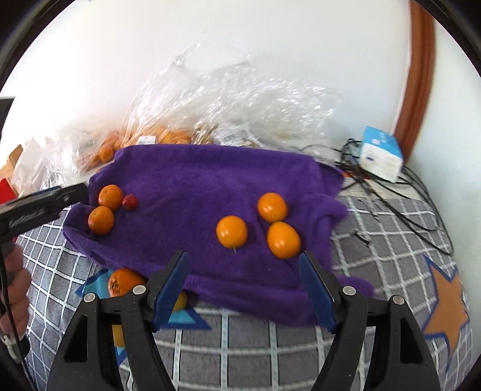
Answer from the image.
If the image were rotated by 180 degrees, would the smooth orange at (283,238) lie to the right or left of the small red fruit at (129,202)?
left
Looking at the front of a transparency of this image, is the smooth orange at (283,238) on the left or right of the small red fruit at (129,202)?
right
